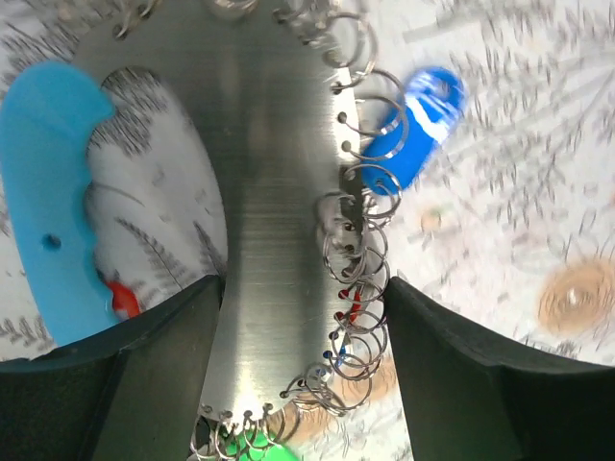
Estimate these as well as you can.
What is the remaining forward travel for the fingers to reach the metal plate @ (x=279, y=192)? [metres]
Roughly 0.019 m
How far from the tips of my gripper is the blue key @ (x=418, y=121)? [metres]
Roughly 0.075 m
What direction, left or right, puts the gripper in line with the light-blue strip @ (x=48, y=202)?
Left
